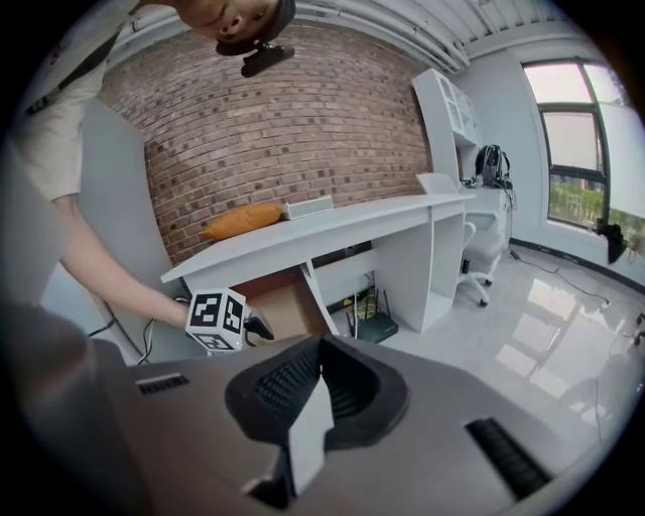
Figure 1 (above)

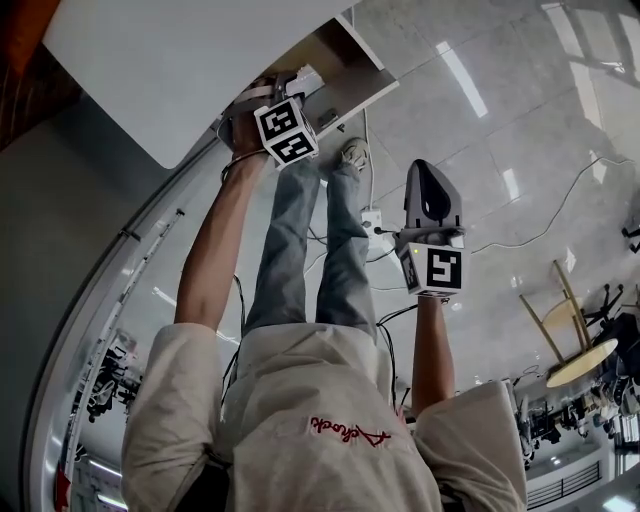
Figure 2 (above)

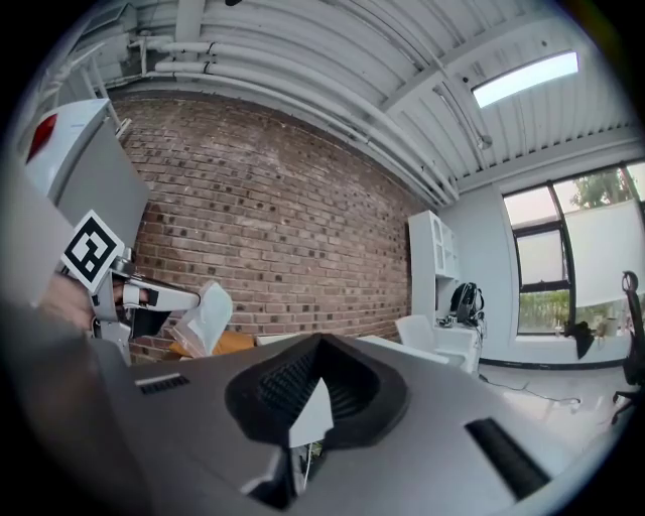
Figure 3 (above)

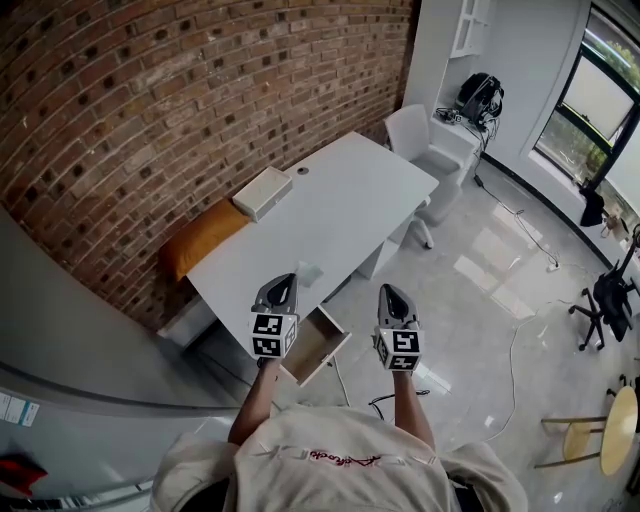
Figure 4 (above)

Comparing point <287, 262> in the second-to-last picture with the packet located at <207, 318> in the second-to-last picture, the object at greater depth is point <287, 262> in the second-to-last picture.
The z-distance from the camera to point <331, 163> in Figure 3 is 115.4 cm.
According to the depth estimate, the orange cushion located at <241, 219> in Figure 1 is 62.9 cm from the camera.
